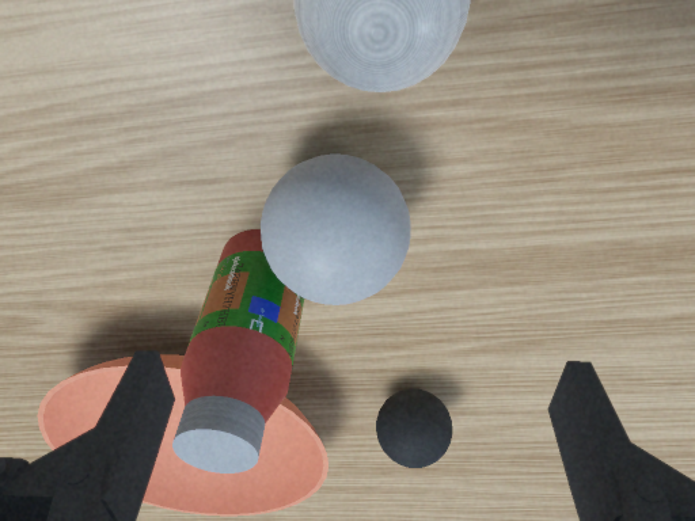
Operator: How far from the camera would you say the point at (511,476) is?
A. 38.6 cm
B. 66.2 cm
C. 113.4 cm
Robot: A. 38.6 cm
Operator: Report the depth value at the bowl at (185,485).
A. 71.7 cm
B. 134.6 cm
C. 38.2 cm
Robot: C. 38.2 cm
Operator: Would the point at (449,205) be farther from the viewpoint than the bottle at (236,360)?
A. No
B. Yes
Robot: B. Yes
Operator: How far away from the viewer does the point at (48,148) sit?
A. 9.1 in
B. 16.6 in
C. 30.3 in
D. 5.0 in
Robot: A. 9.1 in
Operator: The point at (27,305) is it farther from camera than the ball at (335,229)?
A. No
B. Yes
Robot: B. Yes
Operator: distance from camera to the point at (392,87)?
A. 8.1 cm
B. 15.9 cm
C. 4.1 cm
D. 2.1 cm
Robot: B. 15.9 cm
